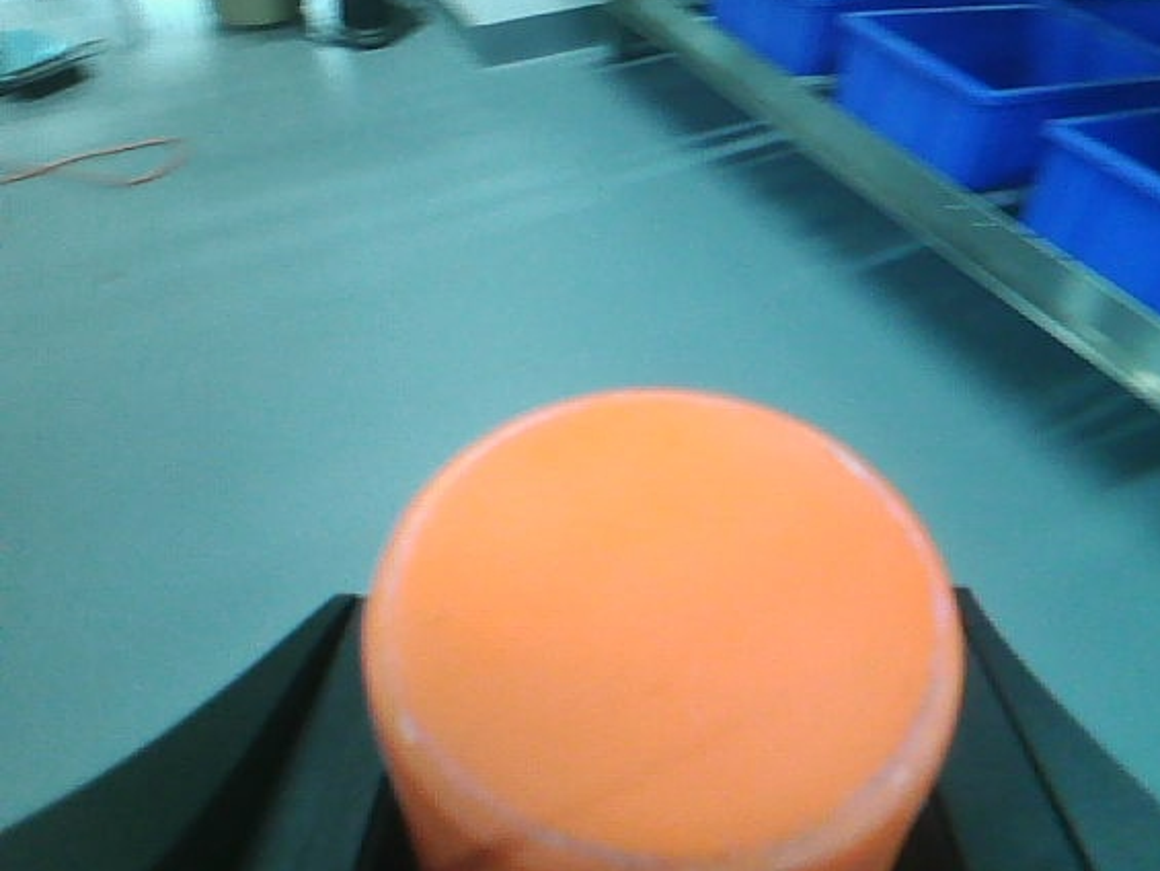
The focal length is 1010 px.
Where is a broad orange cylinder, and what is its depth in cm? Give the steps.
Position in the image: (662, 621)
Edge pixels: (362, 648), (963, 648)
Size in pixels = 963 - 362 = 601 px
Physical size ≈ 5.5 cm
Distance from the camera = focal length * physical size / size in pixels = 1010 * 5.5 / 601 = 9.2 cm
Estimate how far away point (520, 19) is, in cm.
243.3
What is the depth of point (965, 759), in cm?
9.7
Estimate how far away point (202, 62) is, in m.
2.611
